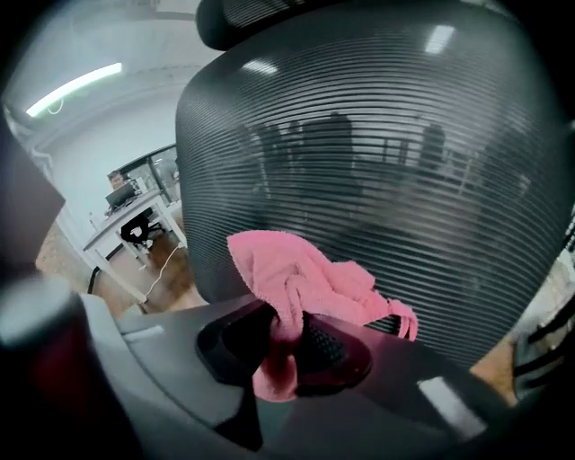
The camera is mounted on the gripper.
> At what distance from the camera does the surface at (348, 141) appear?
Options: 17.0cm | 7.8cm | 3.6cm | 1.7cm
7.8cm
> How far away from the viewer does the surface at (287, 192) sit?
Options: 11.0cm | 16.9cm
11.0cm
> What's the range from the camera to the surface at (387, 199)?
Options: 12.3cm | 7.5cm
7.5cm
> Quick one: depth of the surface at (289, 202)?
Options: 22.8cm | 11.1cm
11.1cm
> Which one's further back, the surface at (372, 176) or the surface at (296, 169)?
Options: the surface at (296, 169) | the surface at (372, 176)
the surface at (296, 169)
